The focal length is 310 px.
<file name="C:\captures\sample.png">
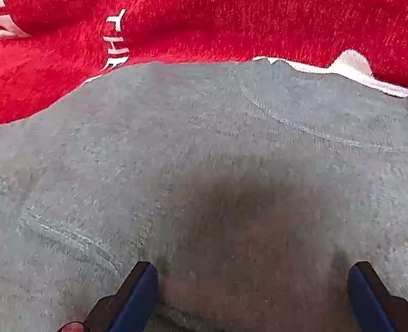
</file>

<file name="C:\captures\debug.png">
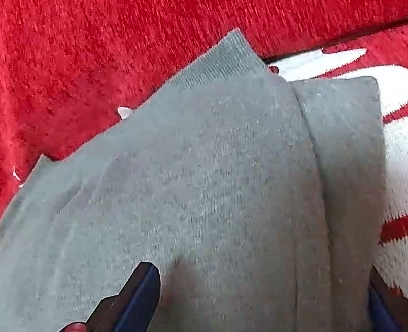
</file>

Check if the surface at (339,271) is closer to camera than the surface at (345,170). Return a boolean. true
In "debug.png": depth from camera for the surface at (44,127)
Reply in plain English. It's 35.8 cm away.
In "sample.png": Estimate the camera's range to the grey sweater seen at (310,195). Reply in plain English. I'd estimate 15.4 cm.
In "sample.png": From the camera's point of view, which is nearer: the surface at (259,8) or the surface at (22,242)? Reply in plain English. Pretty sure it's the surface at (22,242).
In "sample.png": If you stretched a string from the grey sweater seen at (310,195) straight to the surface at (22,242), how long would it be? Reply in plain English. approx 15.7 cm
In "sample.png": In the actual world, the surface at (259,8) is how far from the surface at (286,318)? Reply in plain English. About 24.1 cm.
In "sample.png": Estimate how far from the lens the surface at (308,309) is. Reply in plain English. About 11.1 cm from the camera.
